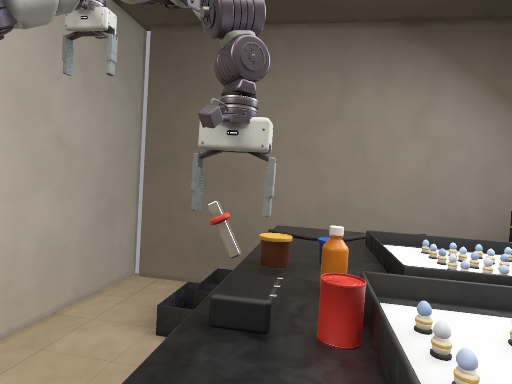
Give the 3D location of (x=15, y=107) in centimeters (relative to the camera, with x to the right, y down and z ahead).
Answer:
(-128.7, -45.2, 182.6)

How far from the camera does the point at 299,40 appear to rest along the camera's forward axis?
2.775 meters

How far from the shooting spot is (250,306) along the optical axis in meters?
0.471

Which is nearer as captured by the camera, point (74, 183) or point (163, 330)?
point (163, 330)

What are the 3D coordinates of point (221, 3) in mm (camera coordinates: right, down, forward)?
(-49, -265, 480)

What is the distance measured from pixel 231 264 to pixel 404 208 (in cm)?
147.8

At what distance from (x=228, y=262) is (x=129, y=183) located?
110.3 centimetres

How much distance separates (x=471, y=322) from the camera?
53.7cm

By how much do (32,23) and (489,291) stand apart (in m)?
0.824

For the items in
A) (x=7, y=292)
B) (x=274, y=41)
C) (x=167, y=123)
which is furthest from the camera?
(x=167, y=123)

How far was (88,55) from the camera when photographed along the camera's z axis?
92.85 inches

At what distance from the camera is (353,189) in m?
2.728

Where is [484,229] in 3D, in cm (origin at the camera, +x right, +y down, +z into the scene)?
(171.8, 28.2, 256.5)

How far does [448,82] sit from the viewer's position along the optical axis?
2.584 meters

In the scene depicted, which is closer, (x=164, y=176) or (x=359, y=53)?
(x=359, y=53)

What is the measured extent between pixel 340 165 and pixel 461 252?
179.1 cm

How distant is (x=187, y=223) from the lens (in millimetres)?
2987

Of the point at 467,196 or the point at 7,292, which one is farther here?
the point at 467,196

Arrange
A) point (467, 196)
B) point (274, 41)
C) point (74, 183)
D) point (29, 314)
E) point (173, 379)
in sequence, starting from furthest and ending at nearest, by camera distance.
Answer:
point (274, 41), point (467, 196), point (74, 183), point (29, 314), point (173, 379)

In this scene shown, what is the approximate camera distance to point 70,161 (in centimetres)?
225.5

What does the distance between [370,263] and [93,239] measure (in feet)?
7.258

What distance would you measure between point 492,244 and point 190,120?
2.396m

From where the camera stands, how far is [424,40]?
8.552 feet
